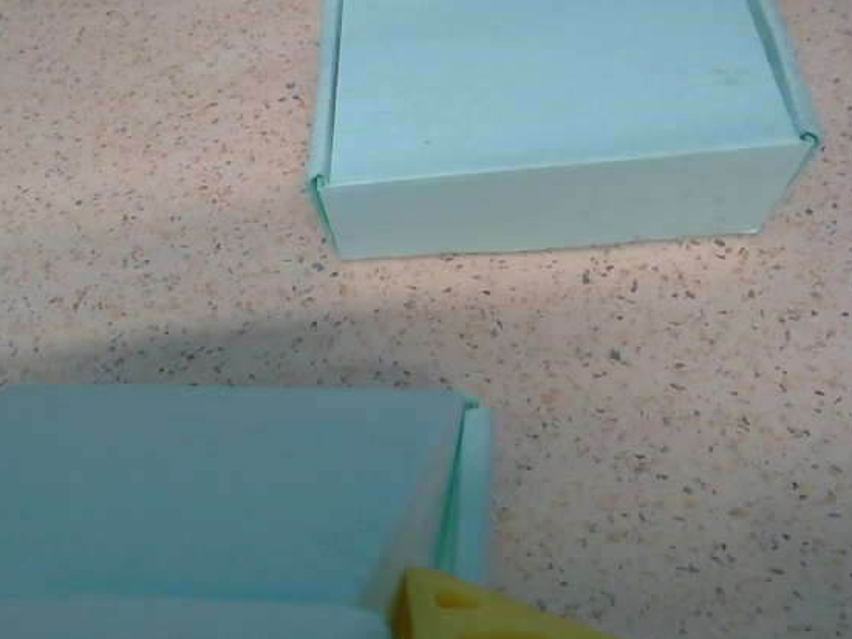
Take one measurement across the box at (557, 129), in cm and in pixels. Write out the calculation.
Real span ≈ 15.4 cm
Opposite edges: (314, 129), (820, 129)
Span in pixels = 820 − 314 = 506 px
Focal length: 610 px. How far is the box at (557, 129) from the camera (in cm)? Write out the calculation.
Distance = focal length × real span / span in pixels = 610 × 15.4 / 506 = 18.6 cm
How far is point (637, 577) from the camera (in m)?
0.17
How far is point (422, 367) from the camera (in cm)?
20.8
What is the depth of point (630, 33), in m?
0.20
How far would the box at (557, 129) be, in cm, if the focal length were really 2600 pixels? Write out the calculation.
Distance = focal length × real span / span in pixels = 2600 × 15.4 / 506 = 79.1 cm
